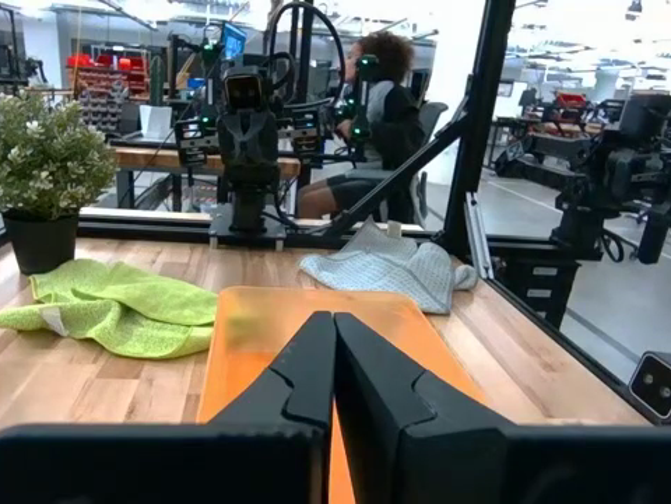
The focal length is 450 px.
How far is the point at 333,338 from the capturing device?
3.45 inches

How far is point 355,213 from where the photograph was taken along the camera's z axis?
76.7 centimetres

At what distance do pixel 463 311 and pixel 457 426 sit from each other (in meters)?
0.553

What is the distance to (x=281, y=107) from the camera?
615mm

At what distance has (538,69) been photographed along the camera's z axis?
173.47 inches

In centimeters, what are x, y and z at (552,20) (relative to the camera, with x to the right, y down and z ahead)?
(195.0, -208.5, 423.5)

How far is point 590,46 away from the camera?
4.229 m

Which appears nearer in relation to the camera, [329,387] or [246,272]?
[329,387]

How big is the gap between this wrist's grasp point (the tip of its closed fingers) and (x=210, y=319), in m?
0.389

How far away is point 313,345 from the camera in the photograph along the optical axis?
0.084 meters

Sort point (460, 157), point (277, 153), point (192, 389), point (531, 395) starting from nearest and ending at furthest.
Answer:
point (192, 389)
point (531, 395)
point (277, 153)
point (460, 157)

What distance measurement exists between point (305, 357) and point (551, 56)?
16.582 feet

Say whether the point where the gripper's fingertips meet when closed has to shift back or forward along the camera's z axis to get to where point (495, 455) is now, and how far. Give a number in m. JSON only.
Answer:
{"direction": "back", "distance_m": 0.071}

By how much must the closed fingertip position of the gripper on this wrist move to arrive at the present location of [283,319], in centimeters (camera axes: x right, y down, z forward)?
(-5.5, 4.9, 34.6)

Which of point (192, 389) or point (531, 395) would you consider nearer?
point (192, 389)

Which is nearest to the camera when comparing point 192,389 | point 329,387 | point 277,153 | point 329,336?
point 329,387

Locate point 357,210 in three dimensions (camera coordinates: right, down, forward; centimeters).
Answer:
(3.5, -6.9, 76.6)

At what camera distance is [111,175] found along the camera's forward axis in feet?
1.863

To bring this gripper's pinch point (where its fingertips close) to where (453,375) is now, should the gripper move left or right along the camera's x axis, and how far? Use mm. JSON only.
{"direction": "right", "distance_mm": 96}

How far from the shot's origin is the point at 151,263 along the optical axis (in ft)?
2.055

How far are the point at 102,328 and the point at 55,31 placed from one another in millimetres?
4811

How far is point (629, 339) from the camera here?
2607mm

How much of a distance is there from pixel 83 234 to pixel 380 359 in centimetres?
74.9

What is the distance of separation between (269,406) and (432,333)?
377 mm

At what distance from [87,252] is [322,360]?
0.671 metres

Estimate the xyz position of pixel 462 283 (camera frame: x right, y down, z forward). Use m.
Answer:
(0.177, 0.045, 0.656)
